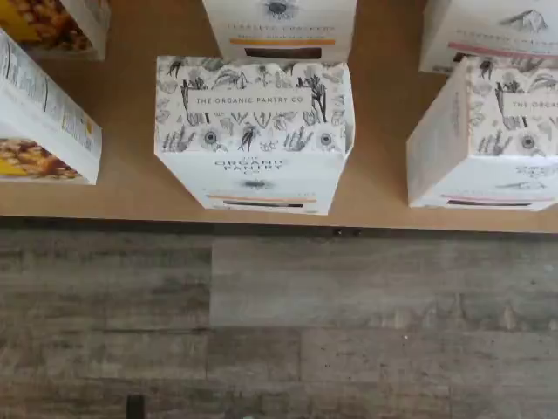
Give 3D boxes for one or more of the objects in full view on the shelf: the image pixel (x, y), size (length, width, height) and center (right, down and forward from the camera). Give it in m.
- white cracker box: [269, 137]; [0.123, 0.064, 0.192]; [-0.013, -0.042, 0.414] m

